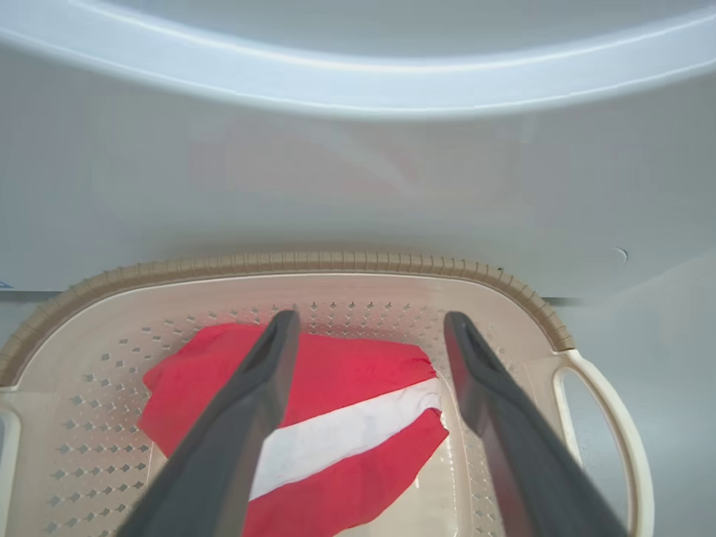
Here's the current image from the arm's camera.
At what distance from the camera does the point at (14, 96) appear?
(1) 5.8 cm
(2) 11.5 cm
2
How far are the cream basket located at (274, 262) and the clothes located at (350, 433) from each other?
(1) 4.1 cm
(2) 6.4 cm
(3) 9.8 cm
3
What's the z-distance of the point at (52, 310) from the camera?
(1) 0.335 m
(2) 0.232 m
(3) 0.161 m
3
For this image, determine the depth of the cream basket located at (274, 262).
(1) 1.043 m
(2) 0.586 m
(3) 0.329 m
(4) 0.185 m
4
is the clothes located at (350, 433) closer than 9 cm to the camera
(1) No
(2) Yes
1
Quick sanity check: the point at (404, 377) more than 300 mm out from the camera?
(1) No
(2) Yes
1
